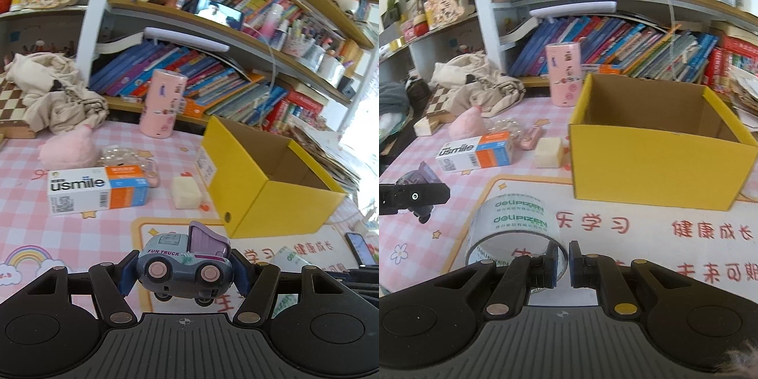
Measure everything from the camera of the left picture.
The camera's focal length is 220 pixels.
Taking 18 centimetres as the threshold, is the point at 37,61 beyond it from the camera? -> Yes
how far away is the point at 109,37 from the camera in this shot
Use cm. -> 59.4
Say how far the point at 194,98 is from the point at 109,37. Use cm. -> 39.5
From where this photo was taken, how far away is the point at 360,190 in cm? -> 110.1
